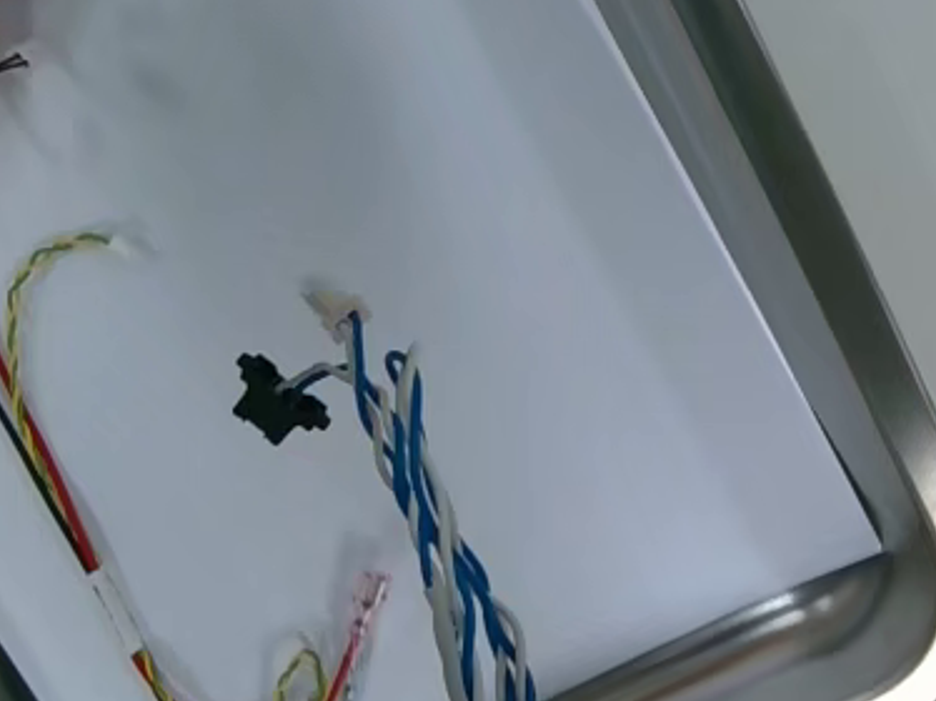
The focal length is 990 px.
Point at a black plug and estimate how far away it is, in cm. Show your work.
Pixel: (269, 396)
Edges: (255, 427), (286, 388)
Size in pixels = sqrt((286 - 255)**2 + (427 - 388)**2) = 50 px
Physical size ~ 1.3 cm
Depth = focal length * physical size / size in pixels = 990 * 1.3 / 50 = 25.7 cm
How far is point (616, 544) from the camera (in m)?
0.240
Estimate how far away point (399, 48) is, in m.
0.222
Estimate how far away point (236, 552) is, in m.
0.249
